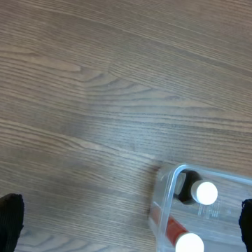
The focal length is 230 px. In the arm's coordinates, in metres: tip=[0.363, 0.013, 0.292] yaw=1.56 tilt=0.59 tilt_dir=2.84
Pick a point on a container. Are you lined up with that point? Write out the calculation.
Container: pixel (221, 217)
Going straight down, the gripper lands at: (96, 164)
Offset right in the image ≈ 0.231 m
Offset up in the image ≈ -0.097 m
Image right, in the arm's axes = (cos(yaw), sin(yaw)) = (cos(1.56), sin(1.56)) = (0.011, 1.000)
Image up, in the arm's axes = (-sin(yaw), cos(yaw)) = (-1.000, 0.011)
Move = offset right · image right + offset up · image up = 0.231 · (0.011, 1.000) + (-0.097) · (-1.000, 0.011) = (0.100, 0.230) m
New position = tip + move = (0.363, 0.013) + (0.100, 0.230) = (0.463, 0.243) m
Distance to move = √(0.100² + 0.230²) = 0.251 m
Lined up (within 0.02 m)? 0.251 ≥ 0.02, so no
